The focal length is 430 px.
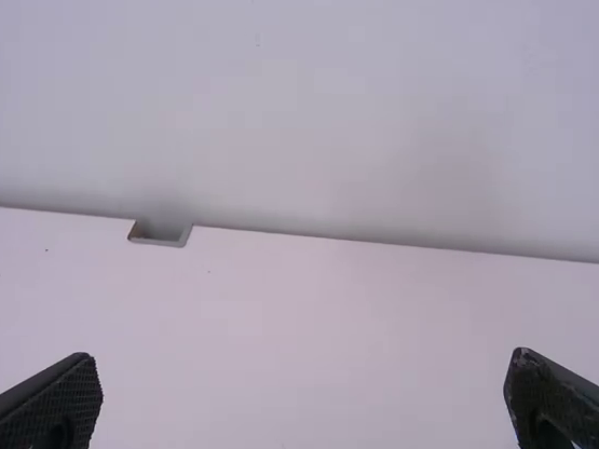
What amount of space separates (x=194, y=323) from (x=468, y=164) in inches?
11.41

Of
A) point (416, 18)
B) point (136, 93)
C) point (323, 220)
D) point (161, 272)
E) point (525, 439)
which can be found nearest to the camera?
point (525, 439)

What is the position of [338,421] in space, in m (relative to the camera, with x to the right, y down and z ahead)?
(0.030, 0.153, 0.329)

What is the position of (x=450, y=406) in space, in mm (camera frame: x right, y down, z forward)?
(121, 145, 337)

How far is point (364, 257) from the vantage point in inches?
17.34

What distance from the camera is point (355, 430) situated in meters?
0.325

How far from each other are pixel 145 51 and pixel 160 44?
1.6cm

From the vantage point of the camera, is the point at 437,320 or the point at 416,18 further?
the point at 437,320

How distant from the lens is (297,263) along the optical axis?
434 mm

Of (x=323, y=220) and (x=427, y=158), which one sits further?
(x=323, y=220)

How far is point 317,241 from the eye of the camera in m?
0.456

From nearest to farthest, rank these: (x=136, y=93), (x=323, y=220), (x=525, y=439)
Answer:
(x=525, y=439) < (x=136, y=93) < (x=323, y=220)

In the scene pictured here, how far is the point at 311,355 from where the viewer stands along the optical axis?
36.7 cm

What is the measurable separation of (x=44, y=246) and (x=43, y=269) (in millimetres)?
32

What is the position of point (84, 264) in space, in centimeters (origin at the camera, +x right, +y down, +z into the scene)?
(-22.0, 4.1, 43.1)

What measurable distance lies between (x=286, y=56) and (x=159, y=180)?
0.203m

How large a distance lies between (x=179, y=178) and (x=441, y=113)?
26.7 cm

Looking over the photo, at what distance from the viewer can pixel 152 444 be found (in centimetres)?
31.7

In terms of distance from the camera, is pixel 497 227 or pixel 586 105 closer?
pixel 586 105

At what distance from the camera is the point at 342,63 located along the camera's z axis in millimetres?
331

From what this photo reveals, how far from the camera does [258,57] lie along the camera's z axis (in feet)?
1.105

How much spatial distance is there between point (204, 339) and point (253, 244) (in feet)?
0.382

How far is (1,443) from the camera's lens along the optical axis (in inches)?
2.60
